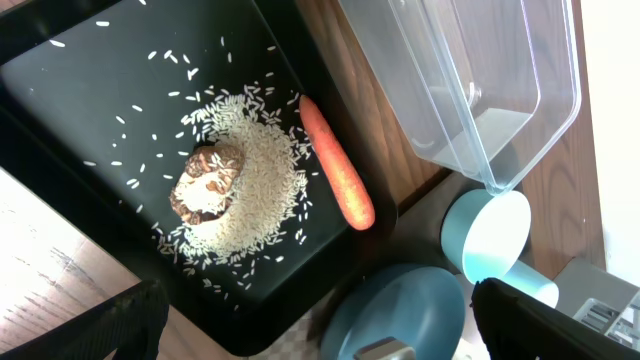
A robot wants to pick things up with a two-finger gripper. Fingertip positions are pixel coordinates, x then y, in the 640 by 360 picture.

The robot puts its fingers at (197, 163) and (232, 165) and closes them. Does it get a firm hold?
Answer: No

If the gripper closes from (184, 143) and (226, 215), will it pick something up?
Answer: Yes

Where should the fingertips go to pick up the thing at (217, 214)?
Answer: [[210, 129], [226, 223]]

